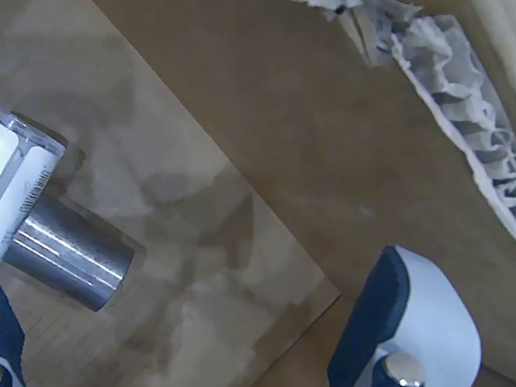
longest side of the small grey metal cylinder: 5.1 centimetres
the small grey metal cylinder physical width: 3.5 centimetres
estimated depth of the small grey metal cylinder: 17.2 centimetres
